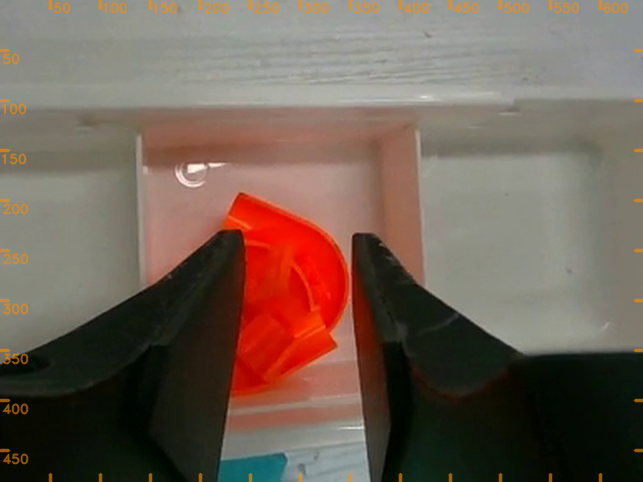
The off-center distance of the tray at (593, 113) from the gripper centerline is 4 inches right.
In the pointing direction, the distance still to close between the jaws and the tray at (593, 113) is 3 inches.
